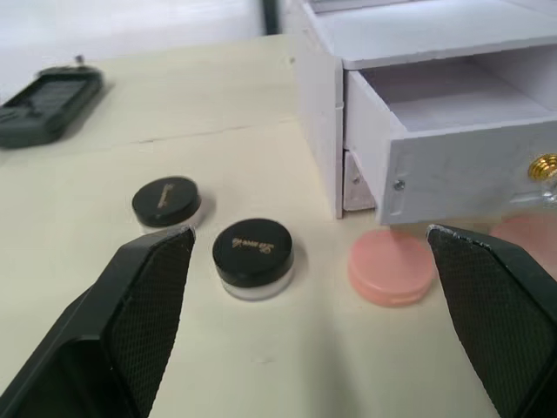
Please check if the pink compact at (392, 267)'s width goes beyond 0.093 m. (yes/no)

No

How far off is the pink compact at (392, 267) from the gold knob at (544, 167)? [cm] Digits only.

9.9

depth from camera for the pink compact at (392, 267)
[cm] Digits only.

21.8

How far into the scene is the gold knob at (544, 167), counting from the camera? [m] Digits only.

0.151

